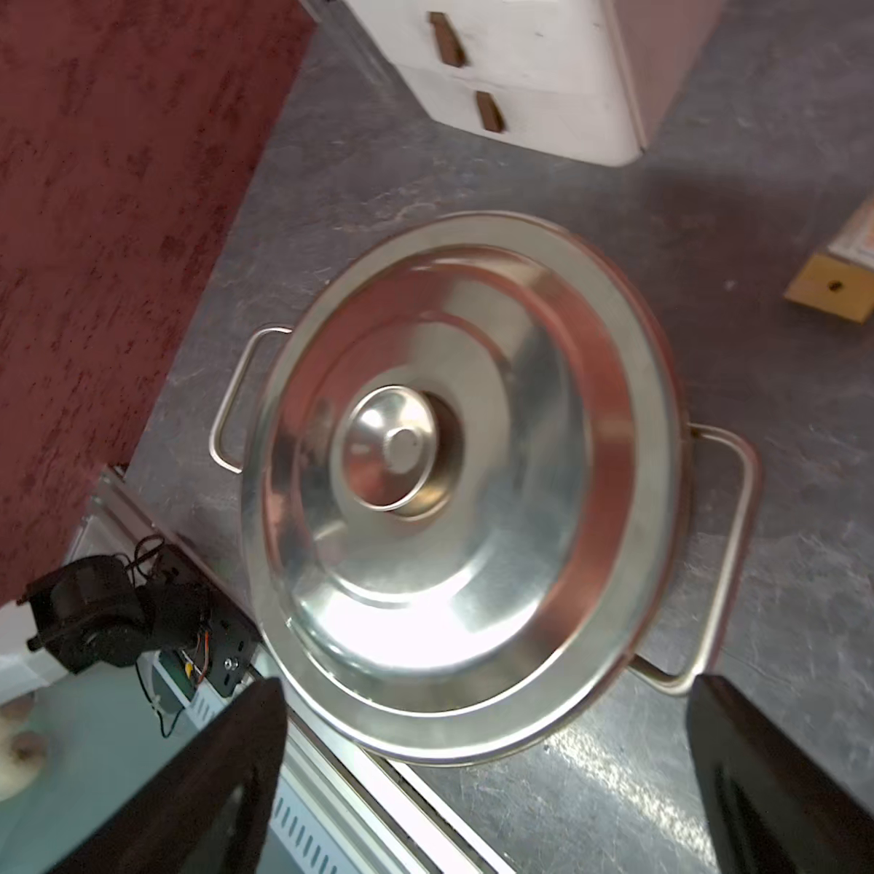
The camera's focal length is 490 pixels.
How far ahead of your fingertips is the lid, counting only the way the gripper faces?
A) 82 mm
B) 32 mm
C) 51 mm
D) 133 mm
D)
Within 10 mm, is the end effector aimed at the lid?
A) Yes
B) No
B)
